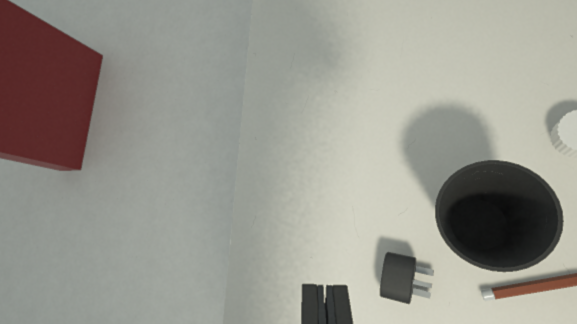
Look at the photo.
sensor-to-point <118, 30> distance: 2192 millimeters
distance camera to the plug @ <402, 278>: 326 millimeters
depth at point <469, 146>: 361 millimeters
